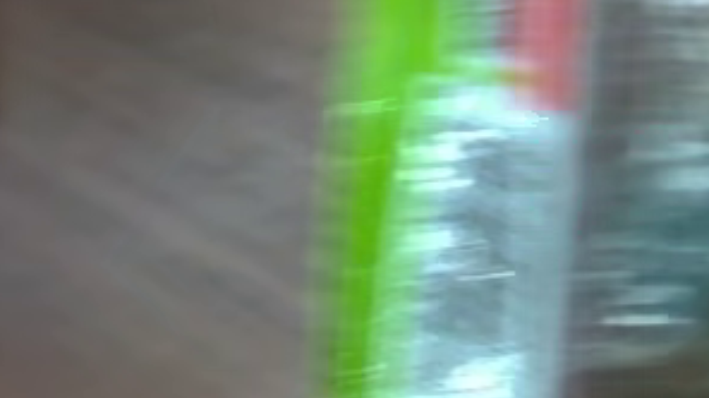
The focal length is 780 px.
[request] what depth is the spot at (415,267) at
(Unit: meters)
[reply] about 0.089m
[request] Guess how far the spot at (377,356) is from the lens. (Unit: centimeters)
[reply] about 9.4cm
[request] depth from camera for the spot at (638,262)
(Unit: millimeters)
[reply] about 78mm
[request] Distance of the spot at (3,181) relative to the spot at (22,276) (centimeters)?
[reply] about 2.0cm
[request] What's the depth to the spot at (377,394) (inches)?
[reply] about 3.7in
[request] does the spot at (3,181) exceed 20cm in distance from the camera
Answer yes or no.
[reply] no
